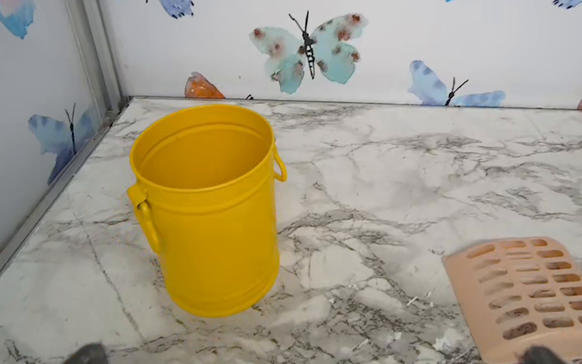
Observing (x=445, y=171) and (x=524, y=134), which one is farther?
(x=524, y=134)

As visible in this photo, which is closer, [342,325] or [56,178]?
[342,325]

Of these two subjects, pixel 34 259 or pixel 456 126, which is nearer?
pixel 34 259

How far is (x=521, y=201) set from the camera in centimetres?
40.2

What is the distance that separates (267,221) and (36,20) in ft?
1.18

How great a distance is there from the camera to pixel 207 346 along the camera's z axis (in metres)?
0.31

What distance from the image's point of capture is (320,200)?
16.18 inches

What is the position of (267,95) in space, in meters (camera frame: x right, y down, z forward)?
(-0.031, -0.116, 0.580)

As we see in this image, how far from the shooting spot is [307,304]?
33.0 centimetres

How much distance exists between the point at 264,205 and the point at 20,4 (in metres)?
0.35

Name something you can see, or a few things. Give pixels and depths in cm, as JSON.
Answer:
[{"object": "yellow bucket", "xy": [207, 209], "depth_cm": 26.1}]

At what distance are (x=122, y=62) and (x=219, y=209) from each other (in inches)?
15.58

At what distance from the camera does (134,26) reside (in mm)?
535

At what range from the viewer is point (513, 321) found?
292 millimetres

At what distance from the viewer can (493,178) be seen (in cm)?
42.7

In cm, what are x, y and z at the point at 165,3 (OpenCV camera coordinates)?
(-15.8, -21.3, 51.4)

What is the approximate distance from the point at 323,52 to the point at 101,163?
0.960ft

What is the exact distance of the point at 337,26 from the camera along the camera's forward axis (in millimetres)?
513
